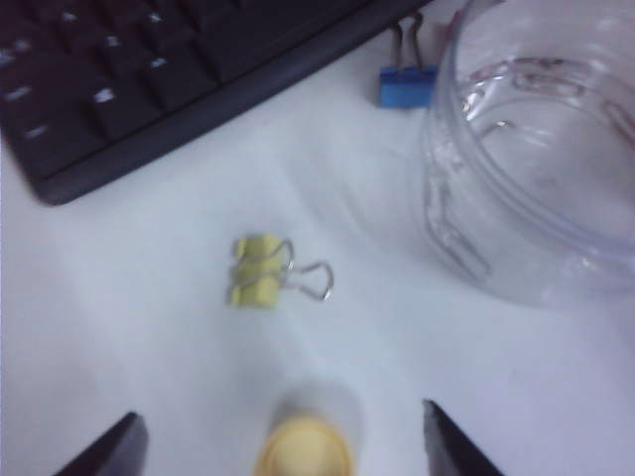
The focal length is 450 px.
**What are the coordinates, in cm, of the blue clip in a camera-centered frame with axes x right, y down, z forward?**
(3.3, -6.3, 18.7)

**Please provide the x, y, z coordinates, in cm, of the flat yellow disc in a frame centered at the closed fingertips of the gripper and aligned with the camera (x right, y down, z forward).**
(0.2, 3.3, 5.6)

